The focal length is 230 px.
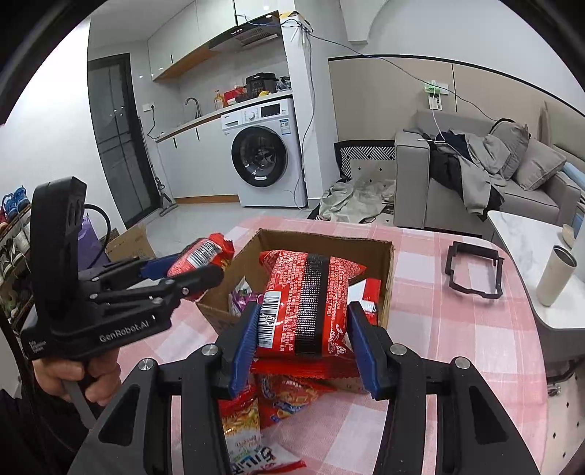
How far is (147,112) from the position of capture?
194.8 centimetres

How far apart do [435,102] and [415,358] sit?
2454 mm

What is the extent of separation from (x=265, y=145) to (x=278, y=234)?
1897mm

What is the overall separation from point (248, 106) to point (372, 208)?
1629 millimetres

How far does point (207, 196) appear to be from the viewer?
2.552m

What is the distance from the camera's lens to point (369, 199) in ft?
7.775

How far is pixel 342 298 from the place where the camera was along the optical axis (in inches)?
4.64

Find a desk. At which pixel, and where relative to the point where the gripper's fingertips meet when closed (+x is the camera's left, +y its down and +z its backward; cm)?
(457, 336), offset (-24.6, 9.6, -14.8)

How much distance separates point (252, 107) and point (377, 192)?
1610mm

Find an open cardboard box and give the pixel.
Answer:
(386, 278)

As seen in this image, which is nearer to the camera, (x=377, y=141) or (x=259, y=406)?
(x=259, y=406)

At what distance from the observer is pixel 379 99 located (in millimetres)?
1828

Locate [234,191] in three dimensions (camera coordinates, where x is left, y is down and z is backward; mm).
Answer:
(751, -694, -2361)

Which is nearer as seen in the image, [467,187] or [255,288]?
[255,288]

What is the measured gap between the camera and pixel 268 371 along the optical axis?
113mm

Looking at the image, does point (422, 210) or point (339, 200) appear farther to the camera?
point (339, 200)

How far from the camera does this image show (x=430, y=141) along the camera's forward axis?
4.398ft

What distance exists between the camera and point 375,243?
310 millimetres

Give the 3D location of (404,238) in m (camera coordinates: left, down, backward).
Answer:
(-0.254, -0.038, -0.517)
